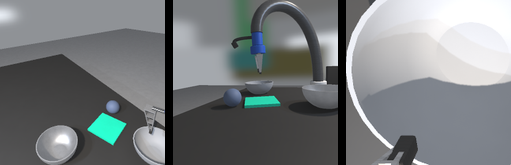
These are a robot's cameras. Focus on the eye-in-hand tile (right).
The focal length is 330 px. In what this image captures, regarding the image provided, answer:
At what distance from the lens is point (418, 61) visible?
9.22 inches

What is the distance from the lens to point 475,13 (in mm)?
210

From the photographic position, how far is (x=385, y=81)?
0.224m

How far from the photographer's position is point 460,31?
0.219 metres

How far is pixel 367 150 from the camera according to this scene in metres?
0.293

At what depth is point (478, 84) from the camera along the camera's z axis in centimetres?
23.6

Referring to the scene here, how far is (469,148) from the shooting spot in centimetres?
22.9
